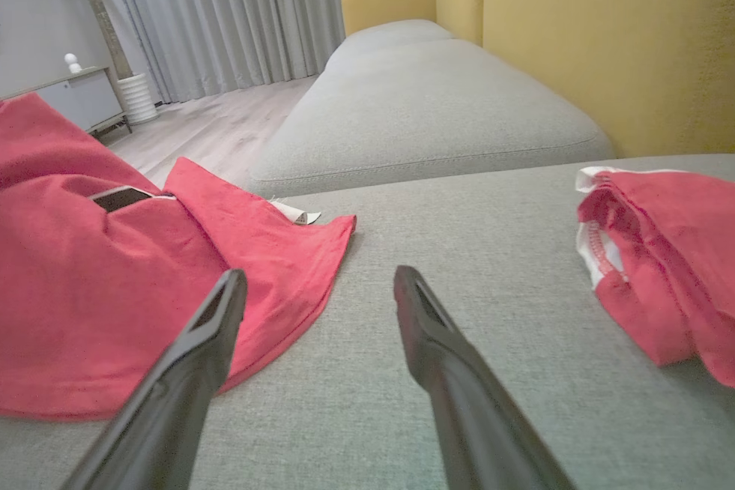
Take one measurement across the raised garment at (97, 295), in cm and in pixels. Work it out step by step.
Real size: about 18.0 cm
Opposite edges: (95, 140), (100, 419)
Size in the image = sqrt((100 - 95)^2 + (419 - 140)^2) = 279 px
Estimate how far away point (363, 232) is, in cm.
30.2
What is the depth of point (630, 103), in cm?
49.0
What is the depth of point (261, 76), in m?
3.443
